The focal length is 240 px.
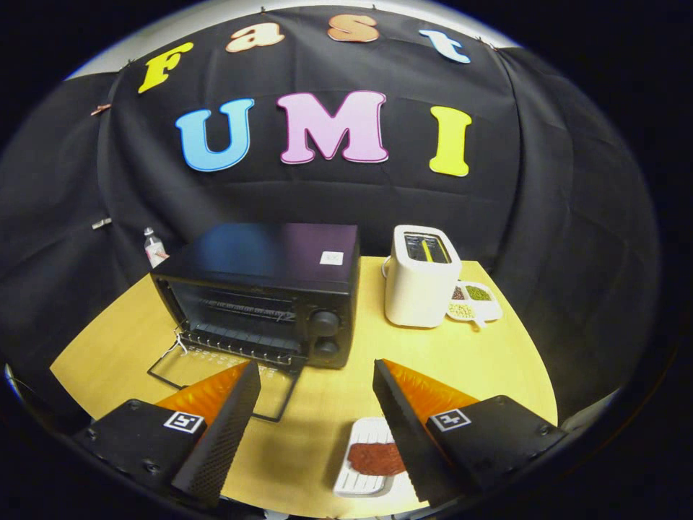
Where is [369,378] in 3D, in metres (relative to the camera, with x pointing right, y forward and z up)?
(0.044, 0.337, -0.216)

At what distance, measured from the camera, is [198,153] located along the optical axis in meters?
0.65

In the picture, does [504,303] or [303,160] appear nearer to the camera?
[504,303]

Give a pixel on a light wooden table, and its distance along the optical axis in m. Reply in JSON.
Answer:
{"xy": [497, 375], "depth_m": 0.307}

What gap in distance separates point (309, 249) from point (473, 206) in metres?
0.73

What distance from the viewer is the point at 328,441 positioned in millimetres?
226

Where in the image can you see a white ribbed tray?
(361,482)

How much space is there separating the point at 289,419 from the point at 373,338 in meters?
0.23

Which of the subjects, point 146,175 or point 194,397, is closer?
point 194,397

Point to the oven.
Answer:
(266,296)

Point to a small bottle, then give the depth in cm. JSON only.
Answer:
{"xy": [155, 248], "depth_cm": 52.7}

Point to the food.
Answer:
[376, 458]

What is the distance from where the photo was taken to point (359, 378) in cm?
33.6

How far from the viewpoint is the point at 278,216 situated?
79.4 cm

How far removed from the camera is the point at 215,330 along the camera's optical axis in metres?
0.38

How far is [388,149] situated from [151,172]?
0.89m

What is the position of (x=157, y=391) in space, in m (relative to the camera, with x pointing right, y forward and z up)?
(-0.328, 0.251, -0.271)

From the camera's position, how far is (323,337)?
308 mm

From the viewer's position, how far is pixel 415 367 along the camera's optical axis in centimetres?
35.2

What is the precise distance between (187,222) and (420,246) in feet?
2.71

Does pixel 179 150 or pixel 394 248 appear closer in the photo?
pixel 394 248

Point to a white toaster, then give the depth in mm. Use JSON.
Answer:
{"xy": [421, 285], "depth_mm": 394}

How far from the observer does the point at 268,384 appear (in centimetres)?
31.5
